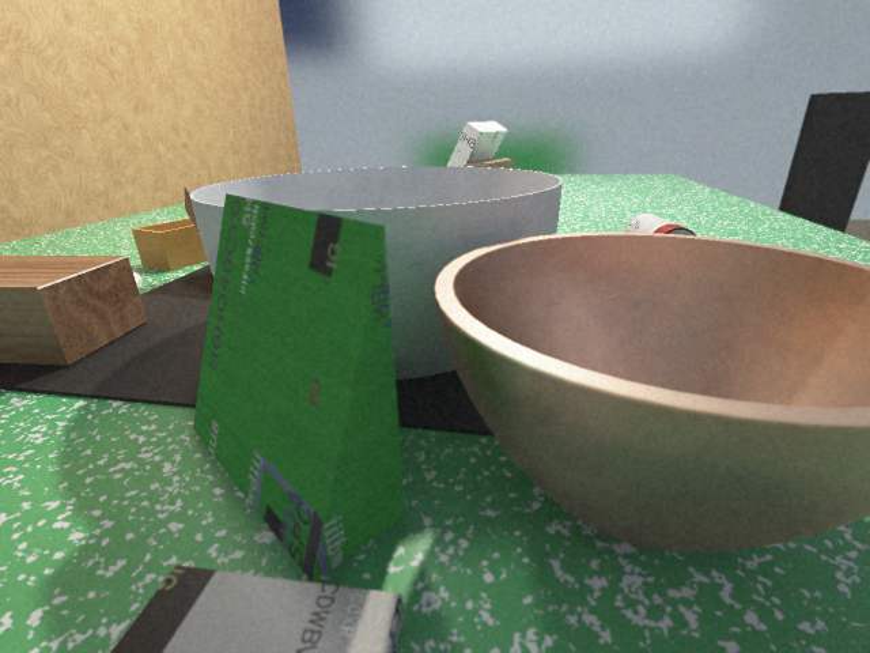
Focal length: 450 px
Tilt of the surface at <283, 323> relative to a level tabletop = 70°
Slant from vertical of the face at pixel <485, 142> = 30°
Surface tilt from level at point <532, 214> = 90°
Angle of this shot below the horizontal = 24°
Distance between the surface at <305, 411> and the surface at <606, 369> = 5 in
